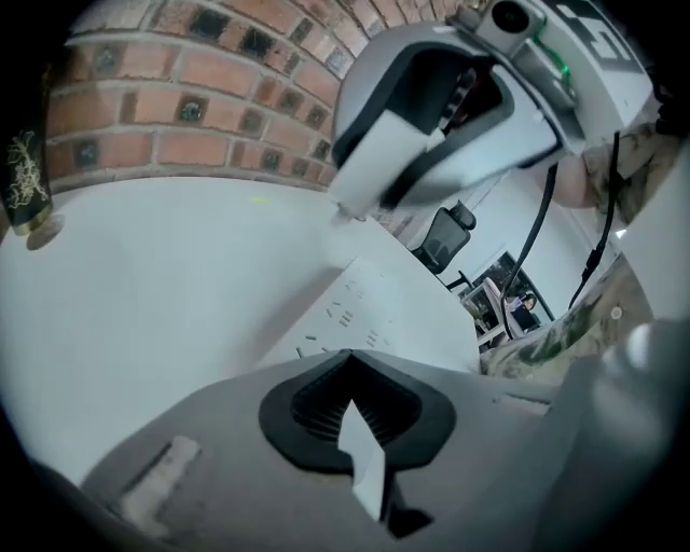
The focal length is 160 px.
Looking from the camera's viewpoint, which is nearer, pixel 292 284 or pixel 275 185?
pixel 292 284

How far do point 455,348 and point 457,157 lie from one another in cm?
33.5

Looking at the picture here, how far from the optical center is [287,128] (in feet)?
0.788

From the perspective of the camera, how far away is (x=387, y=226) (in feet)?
4.011

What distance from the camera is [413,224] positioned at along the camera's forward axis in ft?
5.695

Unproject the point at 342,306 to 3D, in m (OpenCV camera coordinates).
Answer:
(-0.004, 0.030, 0.143)

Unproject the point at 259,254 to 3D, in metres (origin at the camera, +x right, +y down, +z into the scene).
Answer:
(-0.098, -0.020, 0.169)

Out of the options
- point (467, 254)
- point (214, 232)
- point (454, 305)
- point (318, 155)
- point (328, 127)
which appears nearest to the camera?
point (214, 232)

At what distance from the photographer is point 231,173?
0.235m

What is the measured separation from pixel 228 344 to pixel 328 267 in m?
0.152

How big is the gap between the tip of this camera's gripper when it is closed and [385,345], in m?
0.041

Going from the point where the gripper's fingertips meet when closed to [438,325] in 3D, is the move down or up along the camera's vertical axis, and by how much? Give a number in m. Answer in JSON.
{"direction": "down", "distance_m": 0.049}

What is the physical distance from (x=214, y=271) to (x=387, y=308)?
0.181m

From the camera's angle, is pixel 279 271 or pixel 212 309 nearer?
pixel 212 309

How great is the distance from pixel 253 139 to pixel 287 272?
0.848 ft

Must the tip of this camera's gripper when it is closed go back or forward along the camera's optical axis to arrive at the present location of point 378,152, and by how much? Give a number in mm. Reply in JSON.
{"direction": "back", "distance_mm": 58}

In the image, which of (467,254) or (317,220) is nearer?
(317,220)

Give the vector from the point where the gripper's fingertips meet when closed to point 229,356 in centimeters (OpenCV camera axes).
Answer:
(-8.9, 0.4, -1.9)

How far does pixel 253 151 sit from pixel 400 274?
15.12 inches

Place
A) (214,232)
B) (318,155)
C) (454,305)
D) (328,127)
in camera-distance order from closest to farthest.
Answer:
(214,232) → (328,127) → (318,155) → (454,305)

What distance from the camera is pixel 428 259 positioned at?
1188 millimetres

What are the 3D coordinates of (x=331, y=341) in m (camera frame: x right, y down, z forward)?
(-0.012, 0.052, 0.119)

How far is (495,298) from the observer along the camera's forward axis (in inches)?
34.55

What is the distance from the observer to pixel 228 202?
0.641ft

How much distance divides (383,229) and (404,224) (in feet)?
4.143

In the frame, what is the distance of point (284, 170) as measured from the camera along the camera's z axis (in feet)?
1.030

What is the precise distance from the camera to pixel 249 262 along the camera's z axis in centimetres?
15.5
